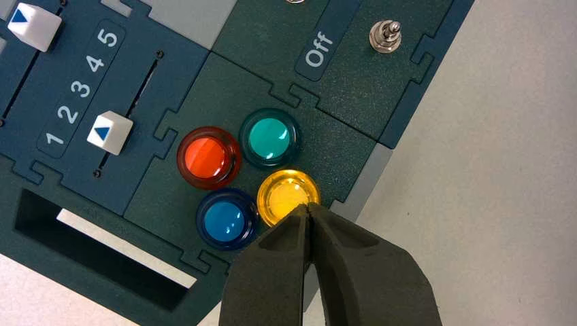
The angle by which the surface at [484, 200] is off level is 0 deg.
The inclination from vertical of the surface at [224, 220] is 89 deg.
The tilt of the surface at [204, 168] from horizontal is 4 deg.
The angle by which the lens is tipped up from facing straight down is 2 deg.
